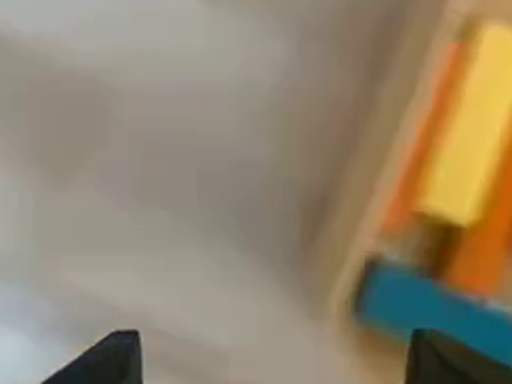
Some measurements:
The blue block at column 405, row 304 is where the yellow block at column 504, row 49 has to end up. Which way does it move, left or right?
Left.
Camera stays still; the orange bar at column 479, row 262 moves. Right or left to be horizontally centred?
Left.
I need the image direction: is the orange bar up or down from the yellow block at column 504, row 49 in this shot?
Down.
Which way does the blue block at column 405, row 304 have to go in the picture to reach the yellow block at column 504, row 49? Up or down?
Up.
